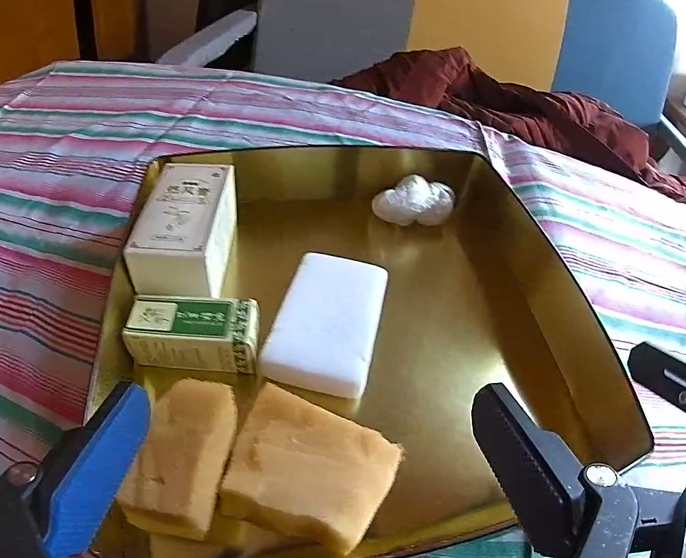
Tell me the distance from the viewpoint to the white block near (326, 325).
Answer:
Approximately 23.5 centimetres.
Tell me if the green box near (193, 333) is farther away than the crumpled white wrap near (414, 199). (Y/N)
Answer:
N
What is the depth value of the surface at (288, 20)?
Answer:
Depth: 87.4 centimetres.
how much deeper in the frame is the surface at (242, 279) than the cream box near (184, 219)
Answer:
Roughly 3.9 centimetres farther from the camera.
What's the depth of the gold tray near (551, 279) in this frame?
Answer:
Estimated at 26.3 centimetres.
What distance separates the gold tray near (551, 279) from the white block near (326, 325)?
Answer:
It's about 15.6 centimetres.
